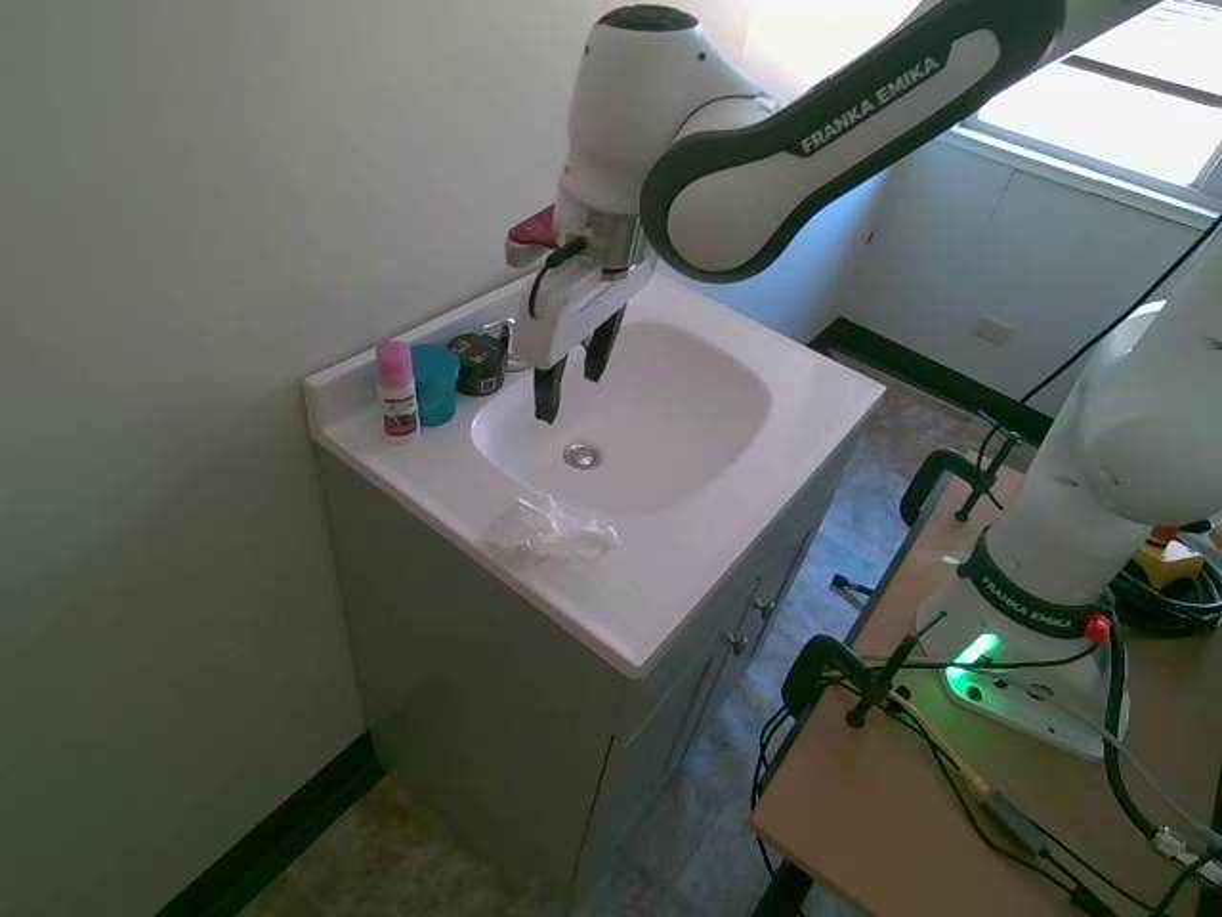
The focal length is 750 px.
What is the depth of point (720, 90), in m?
0.525
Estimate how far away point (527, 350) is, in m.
0.605
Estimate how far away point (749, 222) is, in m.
0.468
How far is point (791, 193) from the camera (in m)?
0.460
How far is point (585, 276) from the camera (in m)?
0.602
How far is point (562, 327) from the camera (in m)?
0.607
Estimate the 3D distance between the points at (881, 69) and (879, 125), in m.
0.029
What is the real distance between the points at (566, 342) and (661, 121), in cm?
18.8
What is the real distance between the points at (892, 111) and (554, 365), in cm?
32.8
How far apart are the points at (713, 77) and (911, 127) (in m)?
0.152
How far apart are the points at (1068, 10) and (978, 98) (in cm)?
6.1
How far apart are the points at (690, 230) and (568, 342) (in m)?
0.186
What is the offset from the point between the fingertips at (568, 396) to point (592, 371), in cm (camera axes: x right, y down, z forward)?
2.4, -2.7, 2.0
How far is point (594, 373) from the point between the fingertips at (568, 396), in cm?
4.1
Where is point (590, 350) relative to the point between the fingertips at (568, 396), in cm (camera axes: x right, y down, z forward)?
2.3, -4.7, 0.5
